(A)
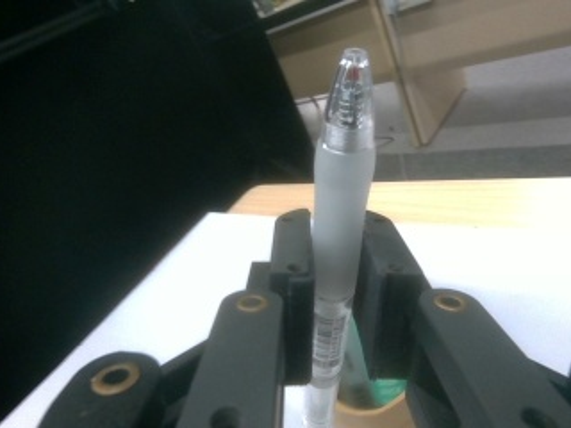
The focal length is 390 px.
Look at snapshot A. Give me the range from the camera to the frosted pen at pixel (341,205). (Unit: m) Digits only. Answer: 0.078
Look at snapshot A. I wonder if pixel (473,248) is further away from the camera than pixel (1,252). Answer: Nope
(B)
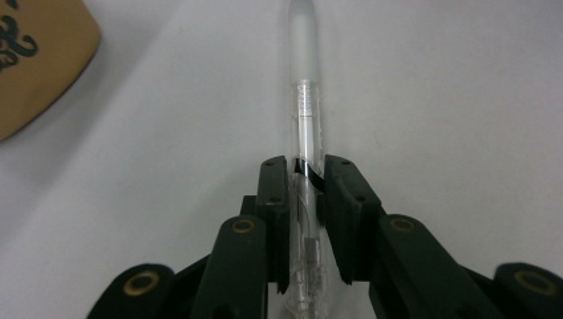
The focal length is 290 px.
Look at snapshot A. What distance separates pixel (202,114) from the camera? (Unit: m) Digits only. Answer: 1.333
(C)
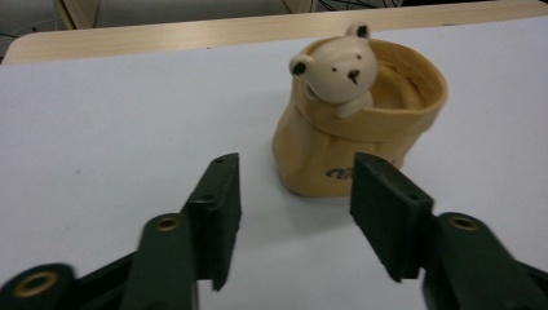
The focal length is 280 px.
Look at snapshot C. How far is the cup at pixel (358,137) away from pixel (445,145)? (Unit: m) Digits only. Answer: 0.131
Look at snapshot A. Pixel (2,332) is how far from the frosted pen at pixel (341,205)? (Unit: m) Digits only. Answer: 1.141
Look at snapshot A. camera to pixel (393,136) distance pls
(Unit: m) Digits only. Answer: 1.990
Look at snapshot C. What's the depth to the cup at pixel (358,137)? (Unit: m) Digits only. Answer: 0.135
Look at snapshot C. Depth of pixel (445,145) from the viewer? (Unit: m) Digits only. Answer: 0.223
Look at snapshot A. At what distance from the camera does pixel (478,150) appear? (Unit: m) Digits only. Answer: 1.575
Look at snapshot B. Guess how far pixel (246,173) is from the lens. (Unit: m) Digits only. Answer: 0.115
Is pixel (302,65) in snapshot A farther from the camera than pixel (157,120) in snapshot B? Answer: Yep
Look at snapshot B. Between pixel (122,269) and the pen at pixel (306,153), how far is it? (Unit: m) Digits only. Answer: 0.082
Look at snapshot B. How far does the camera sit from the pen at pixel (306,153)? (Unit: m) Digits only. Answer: 0.090
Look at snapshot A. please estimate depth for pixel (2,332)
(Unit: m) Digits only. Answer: 0.940
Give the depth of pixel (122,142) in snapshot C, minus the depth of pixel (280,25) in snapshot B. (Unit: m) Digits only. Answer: 0.068
